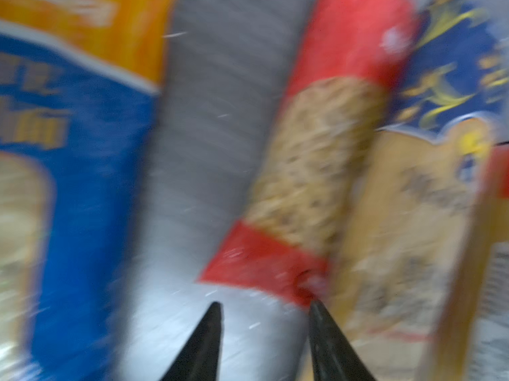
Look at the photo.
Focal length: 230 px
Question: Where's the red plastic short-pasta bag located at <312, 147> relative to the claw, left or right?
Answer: Right.

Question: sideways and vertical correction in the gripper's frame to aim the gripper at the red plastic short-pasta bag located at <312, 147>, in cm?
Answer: Right by 2.2 cm, up by 4.8 cm.

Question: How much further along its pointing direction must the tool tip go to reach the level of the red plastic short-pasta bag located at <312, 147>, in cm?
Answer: 5.9 cm.

